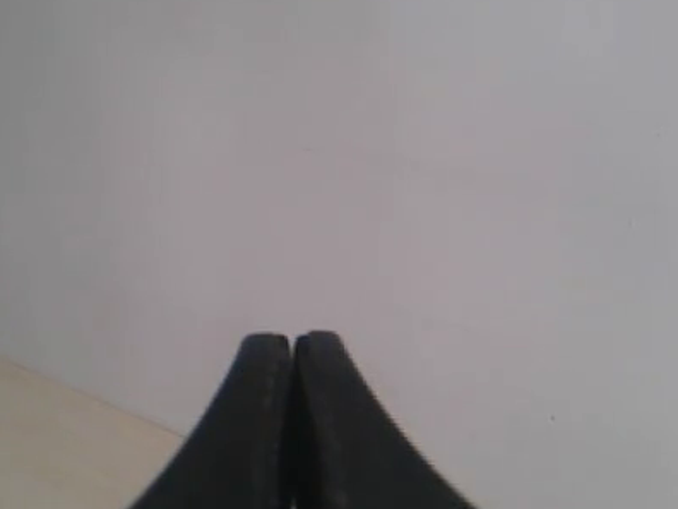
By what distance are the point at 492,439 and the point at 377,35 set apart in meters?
0.374

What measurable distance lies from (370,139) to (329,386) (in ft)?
2.154

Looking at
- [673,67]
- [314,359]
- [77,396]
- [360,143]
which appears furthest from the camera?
[77,396]

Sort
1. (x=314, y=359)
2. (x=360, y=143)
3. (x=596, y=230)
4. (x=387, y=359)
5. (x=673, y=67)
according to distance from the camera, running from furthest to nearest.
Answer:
1. (x=387, y=359)
2. (x=360, y=143)
3. (x=596, y=230)
4. (x=673, y=67)
5. (x=314, y=359)

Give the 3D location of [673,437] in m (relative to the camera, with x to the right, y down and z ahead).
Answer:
(0.260, 0.141, 0.706)

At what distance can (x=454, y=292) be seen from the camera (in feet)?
2.496

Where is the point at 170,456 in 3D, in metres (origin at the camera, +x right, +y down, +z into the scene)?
(-0.186, 0.220, 0.949)

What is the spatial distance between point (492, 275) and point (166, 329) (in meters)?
0.404

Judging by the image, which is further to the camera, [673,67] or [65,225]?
[65,225]

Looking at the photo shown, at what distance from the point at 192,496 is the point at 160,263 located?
0.872 m

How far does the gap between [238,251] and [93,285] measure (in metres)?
0.231

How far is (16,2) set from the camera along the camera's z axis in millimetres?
895

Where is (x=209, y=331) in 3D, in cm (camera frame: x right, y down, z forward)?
(-14.2, 8.4, 93.1)

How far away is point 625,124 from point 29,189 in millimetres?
684

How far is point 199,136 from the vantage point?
0.839m

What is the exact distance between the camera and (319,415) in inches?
3.71

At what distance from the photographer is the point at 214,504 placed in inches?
3.04

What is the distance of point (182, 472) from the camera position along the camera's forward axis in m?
0.083

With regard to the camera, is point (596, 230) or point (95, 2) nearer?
point (596, 230)

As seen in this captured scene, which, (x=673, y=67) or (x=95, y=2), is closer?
(x=673, y=67)

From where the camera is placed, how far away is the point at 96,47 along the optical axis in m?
0.864

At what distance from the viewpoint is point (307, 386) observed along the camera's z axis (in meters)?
0.101

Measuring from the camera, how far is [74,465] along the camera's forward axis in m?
0.918
